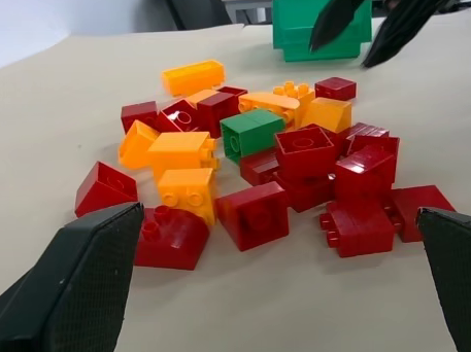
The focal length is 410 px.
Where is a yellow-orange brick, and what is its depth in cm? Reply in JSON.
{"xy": [187, 189], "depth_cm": 23.0}
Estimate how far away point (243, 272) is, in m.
0.21
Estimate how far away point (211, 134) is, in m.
0.35
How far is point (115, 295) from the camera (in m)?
0.08
